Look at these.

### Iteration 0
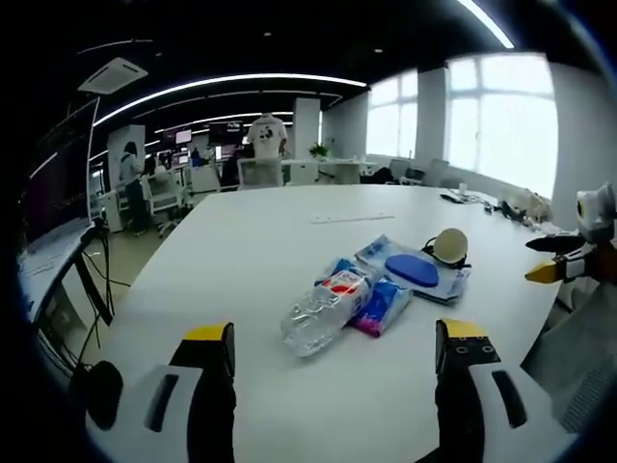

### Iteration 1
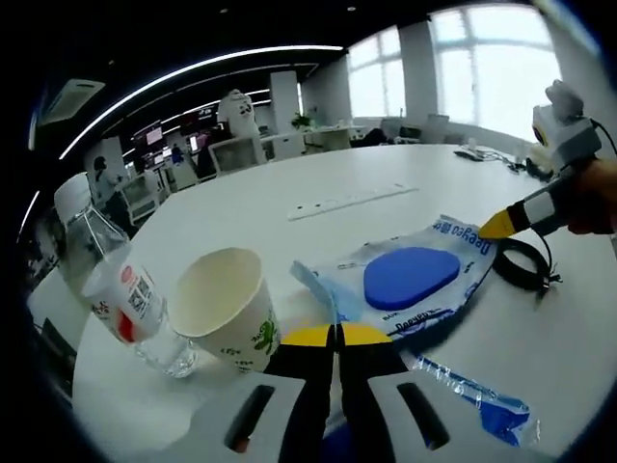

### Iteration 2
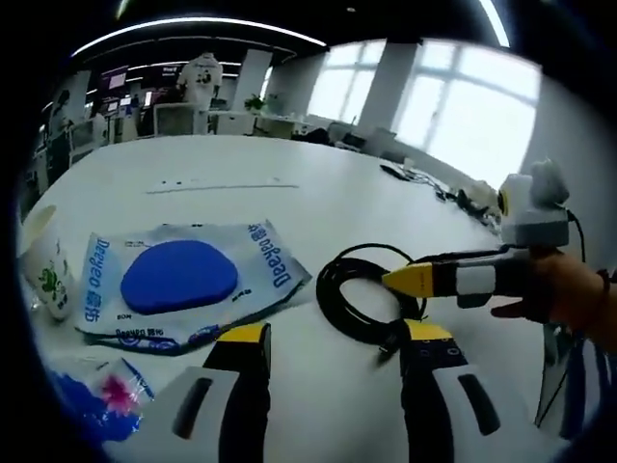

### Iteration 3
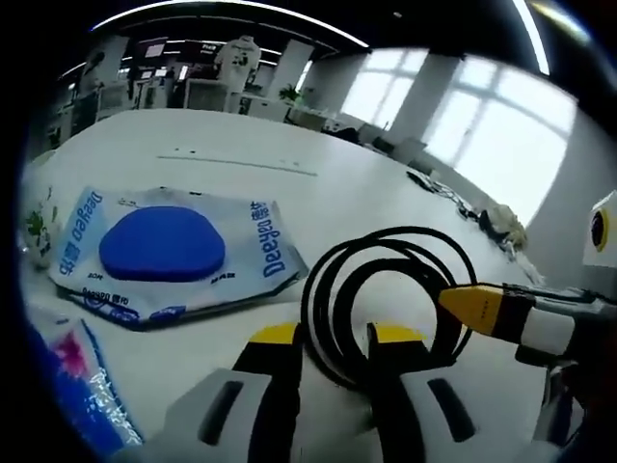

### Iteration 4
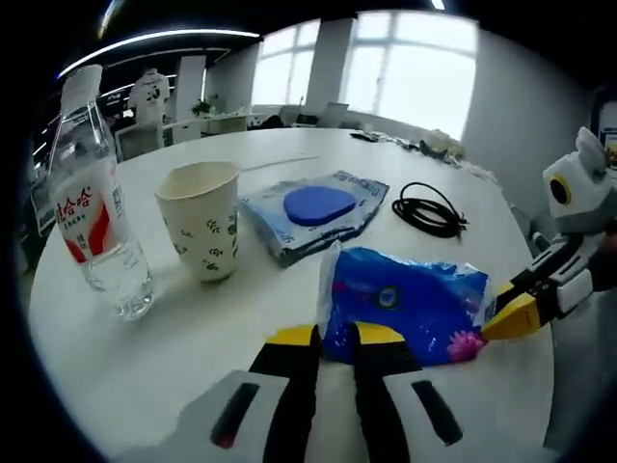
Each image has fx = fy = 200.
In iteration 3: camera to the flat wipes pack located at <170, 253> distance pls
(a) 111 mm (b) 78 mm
a

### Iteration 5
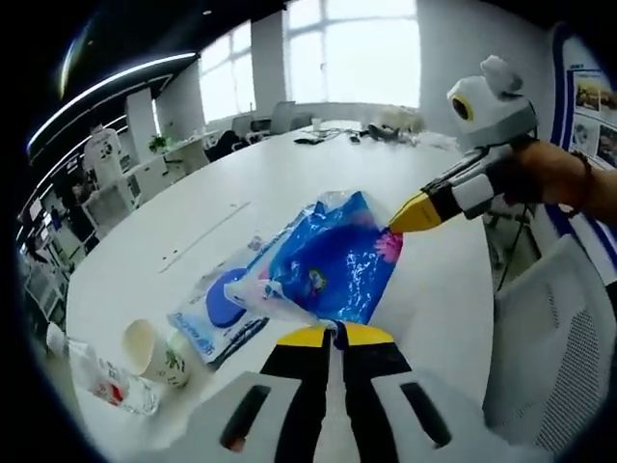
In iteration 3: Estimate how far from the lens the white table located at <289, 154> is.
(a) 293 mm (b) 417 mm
b
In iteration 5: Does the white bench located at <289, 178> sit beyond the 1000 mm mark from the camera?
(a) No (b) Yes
a
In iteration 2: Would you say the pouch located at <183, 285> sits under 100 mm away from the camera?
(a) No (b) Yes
a
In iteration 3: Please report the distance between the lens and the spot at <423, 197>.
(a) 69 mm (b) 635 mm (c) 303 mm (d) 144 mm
b
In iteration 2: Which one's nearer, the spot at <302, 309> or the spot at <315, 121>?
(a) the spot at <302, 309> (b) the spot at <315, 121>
a
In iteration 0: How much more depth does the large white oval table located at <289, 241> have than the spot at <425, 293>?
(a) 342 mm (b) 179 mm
b
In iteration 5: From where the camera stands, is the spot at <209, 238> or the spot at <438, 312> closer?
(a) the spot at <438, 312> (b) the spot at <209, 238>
a
